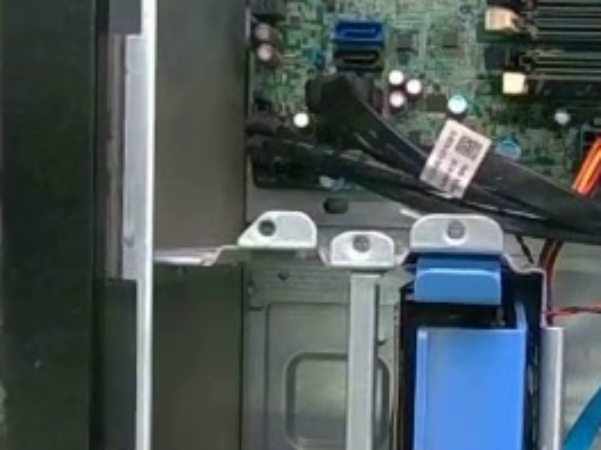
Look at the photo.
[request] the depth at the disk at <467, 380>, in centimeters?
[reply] 16.9 centimeters
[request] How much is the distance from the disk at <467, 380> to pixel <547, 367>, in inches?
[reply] 0.8 inches
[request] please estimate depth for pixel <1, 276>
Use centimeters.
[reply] 17.0 centimeters
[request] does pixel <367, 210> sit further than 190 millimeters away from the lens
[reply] yes
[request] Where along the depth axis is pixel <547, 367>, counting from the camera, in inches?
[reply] 7.0 inches
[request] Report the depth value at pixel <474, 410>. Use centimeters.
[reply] 16.9 centimeters
